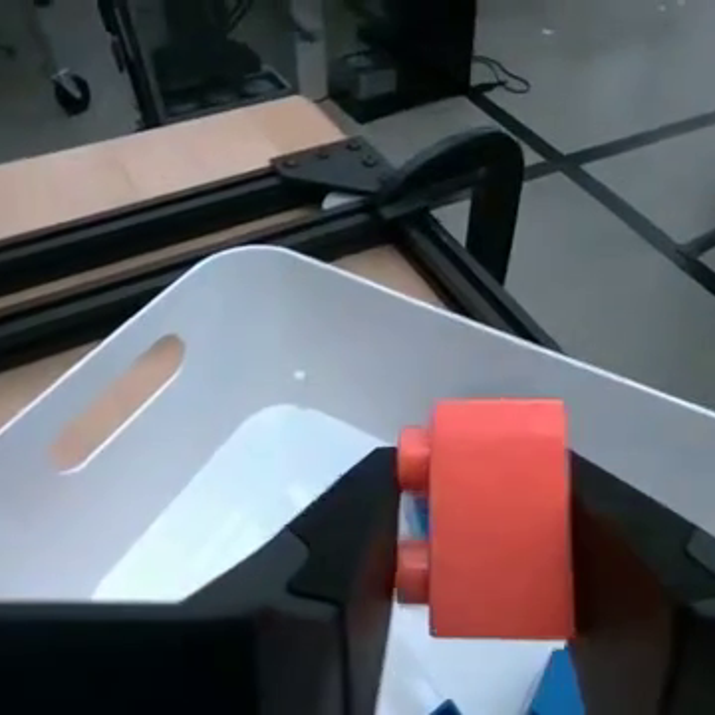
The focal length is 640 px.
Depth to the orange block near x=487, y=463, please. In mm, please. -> About 90 millimeters.
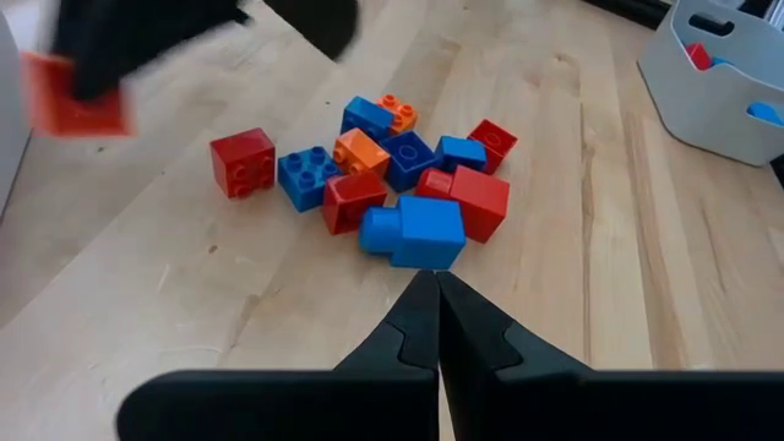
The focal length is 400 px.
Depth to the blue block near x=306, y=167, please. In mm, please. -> About 247 millimeters.
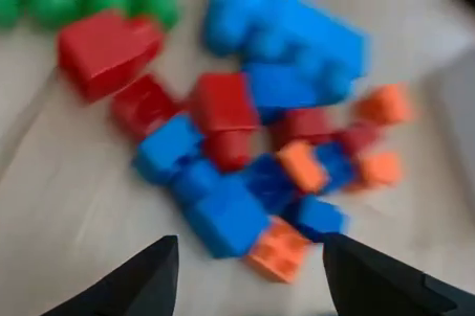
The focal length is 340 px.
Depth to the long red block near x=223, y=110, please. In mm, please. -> About 210 millimeters.
